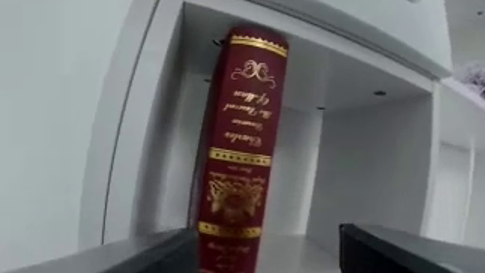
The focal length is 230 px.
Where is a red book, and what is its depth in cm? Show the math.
Pixel: (251, 71)
Edge pixels: (201, 176), (268, 186)
Apparent span = √((268 − 201)² + (186 − 176)²) = 68 px
True span ≈ 4.3 cm
Distance = focal length × true span / apparent span = 230 × 4.3 / 68 = 14.5 cm
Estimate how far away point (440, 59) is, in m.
0.196
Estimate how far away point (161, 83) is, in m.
0.136
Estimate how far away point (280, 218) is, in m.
0.385
